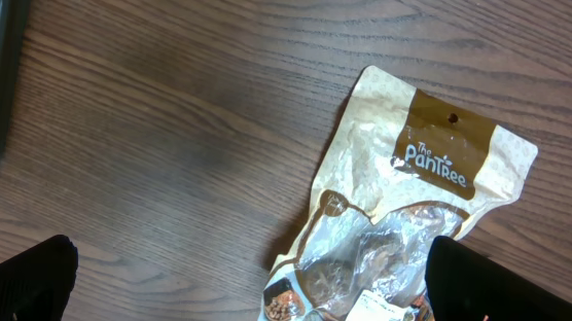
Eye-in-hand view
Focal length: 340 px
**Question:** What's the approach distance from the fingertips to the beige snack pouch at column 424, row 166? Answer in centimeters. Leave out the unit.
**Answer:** 13.9

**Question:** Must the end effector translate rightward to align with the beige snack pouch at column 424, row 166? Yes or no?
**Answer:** Yes

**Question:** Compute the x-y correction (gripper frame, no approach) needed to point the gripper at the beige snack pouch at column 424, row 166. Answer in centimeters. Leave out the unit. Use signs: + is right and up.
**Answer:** (13.0, -5.4)

